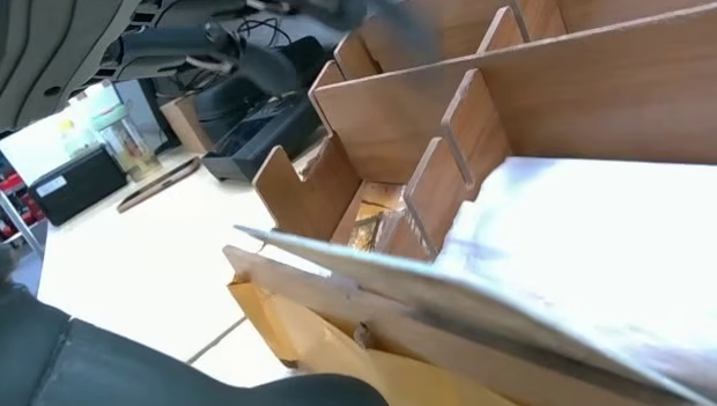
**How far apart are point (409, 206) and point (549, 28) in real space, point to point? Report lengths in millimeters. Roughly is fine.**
Approx. 83 mm.

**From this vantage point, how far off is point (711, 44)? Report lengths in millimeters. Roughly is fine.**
Approx. 102 mm.

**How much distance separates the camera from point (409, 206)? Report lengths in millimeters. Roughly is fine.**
Approx. 140 mm.

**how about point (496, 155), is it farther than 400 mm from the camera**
No.

